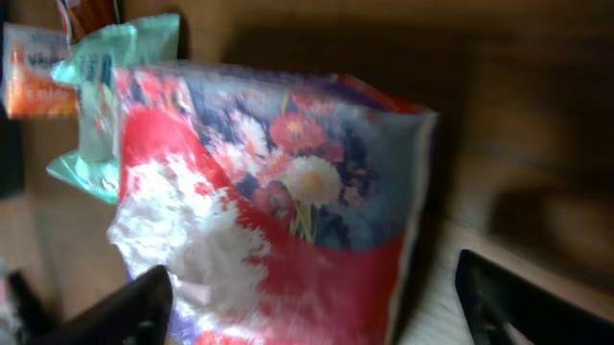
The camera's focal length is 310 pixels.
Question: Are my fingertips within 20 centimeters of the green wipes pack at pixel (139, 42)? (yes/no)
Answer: yes

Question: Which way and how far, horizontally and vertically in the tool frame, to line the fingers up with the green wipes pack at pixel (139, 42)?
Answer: 9.1 centimeters to the left, 6.5 centimeters up

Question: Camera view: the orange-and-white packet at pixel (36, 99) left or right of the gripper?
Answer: left

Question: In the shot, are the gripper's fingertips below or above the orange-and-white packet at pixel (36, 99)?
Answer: below

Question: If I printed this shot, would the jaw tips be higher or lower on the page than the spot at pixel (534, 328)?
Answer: higher

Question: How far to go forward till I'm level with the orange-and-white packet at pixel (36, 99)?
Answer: about 18.3 centimeters

